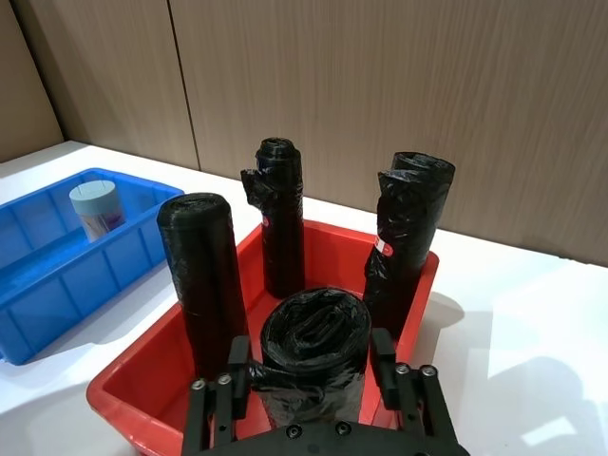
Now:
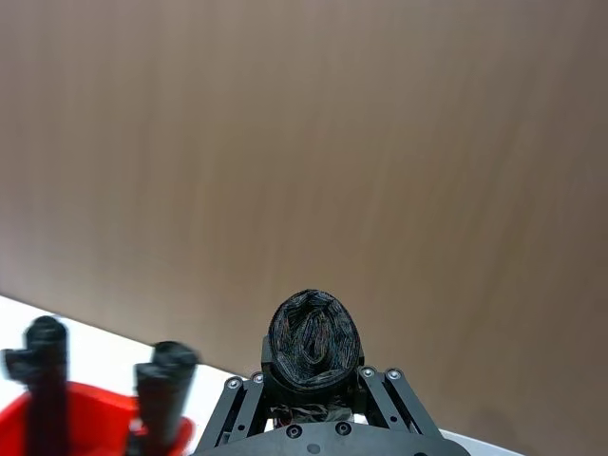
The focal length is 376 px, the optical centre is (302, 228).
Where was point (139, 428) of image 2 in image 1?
[382, 250]
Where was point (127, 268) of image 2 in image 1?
[320, 122]
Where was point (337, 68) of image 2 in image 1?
out of view
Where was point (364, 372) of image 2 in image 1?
on the gripper
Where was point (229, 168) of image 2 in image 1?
out of view
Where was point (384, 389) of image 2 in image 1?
on the gripper
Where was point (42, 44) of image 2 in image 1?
out of view
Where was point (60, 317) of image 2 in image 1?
hidden
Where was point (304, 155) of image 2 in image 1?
out of view
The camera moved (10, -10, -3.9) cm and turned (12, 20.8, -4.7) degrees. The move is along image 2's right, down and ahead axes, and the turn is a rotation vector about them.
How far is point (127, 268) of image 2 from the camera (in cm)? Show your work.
In image 1: (320, 122)
Lens distortion: small
Corrected for the turn = (320, 122) rotated by (-12, -20.8, 4.7) degrees = (187, 197)
Shift in y = 197 - 268 = -71 px
Pixels from centre = 197 - 228 = -31 px
Depth = (focal length * move down - pixels from centre * move ahead) / shift = (376 * (-10) - (-31) * (-3.9)) / (-71) = (-3760 - 120.9) / (-71) = -3880.9 / (-71) = 54.7 cm
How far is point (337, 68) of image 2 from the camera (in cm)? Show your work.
In image 1: out of view, so can't triangulate
Depth by eye ≈ 40.2 cm
